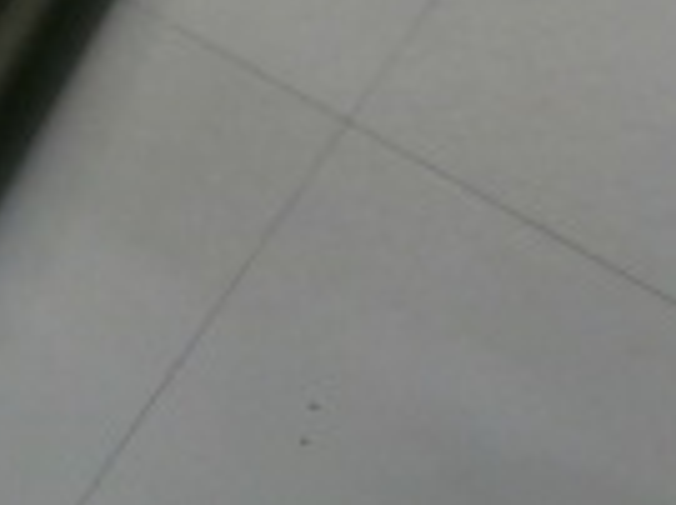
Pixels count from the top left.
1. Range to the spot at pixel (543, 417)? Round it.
It's roughly 7 in from the lens.
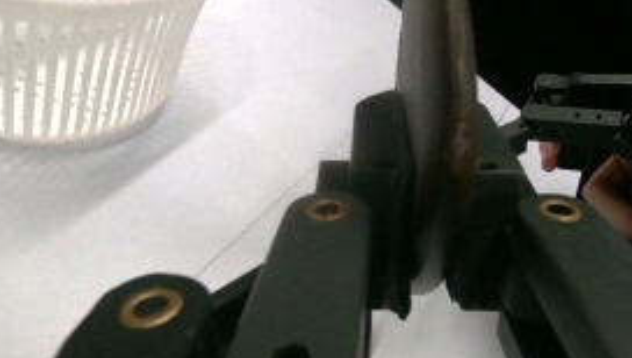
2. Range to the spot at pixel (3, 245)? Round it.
It's roughly 9 in from the lens.
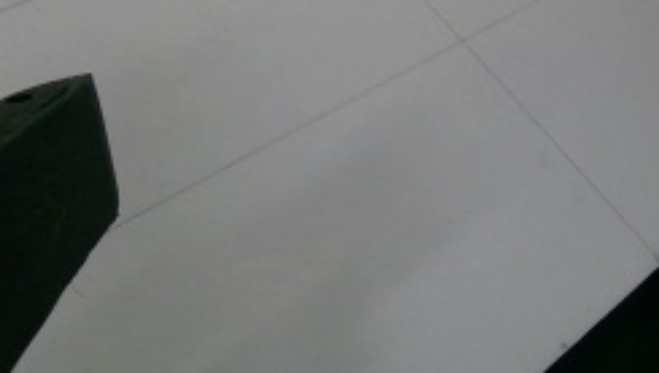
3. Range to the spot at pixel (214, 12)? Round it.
It's roughly 9 in from the lens.
